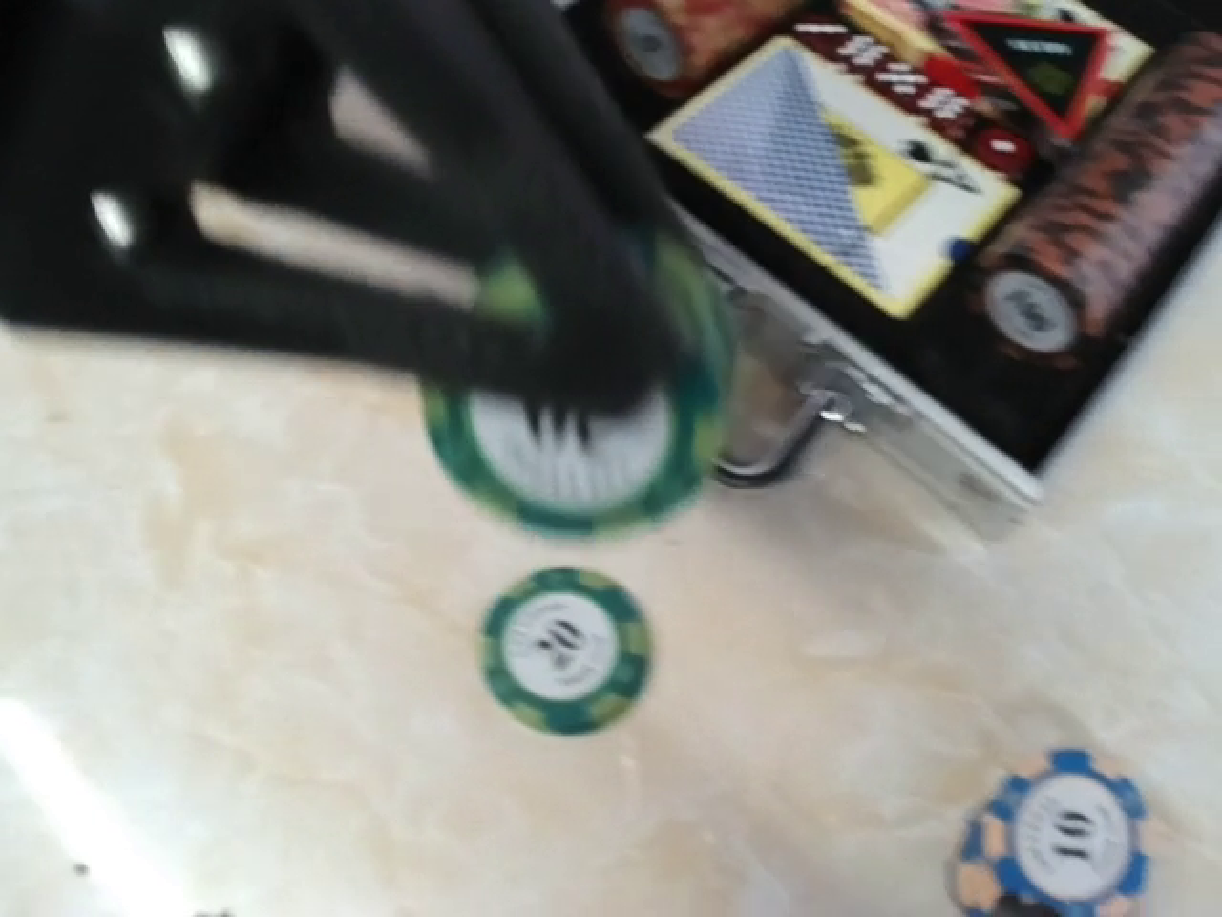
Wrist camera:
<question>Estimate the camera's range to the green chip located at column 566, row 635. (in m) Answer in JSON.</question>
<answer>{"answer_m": 0.234}</answer>
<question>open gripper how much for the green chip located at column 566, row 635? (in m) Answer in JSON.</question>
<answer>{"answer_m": 0.041}</answer>
